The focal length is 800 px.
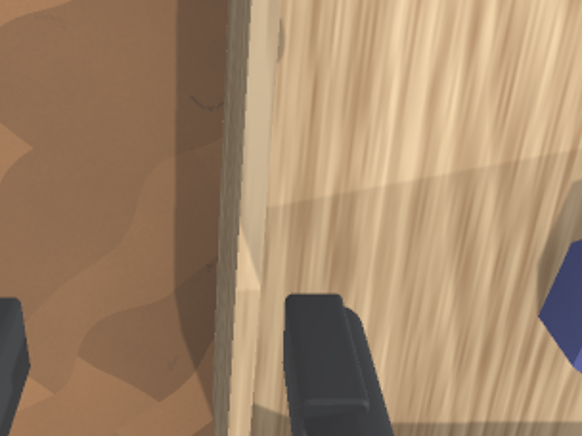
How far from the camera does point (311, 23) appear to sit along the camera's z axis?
141 mm

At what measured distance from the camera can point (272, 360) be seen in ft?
0.58

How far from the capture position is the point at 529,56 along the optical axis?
5.91 inches

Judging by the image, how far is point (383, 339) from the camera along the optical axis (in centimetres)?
17.7

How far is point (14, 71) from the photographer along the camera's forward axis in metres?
0.14

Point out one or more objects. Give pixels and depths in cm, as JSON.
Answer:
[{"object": "tray", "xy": [506, 121], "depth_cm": 15.6}]
